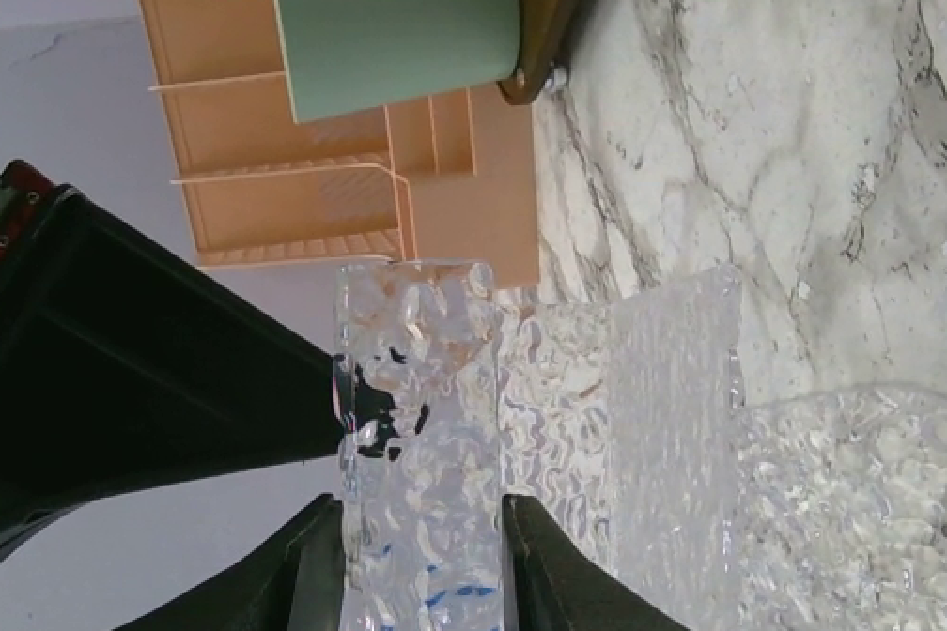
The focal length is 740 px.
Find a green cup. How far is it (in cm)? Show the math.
Location: (380, 30)
Edge pixels: (282, 40), (519, 6)
Size in pixels = √((519 - 282)² + (40 - 6)²) = 239 px
Actual size ≈ 12.7 cm
Depth = focal length × actual size / size in pixels = 740 × 12.7 / 239 = 39.3 cm
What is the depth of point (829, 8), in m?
0.214
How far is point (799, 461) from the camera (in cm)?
26.5
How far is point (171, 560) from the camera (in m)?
0.760
